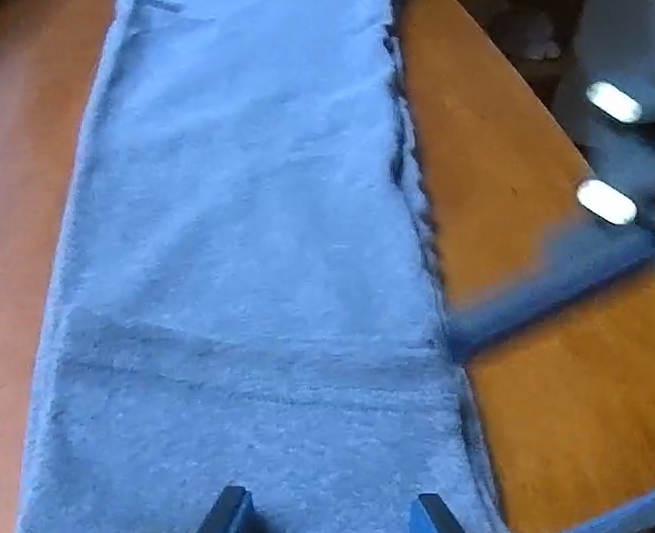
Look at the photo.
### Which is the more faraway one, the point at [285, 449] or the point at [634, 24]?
point at [634, 24]

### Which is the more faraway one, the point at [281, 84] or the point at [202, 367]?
point at [281, 84]

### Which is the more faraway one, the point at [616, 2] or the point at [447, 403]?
point at [616, 2]

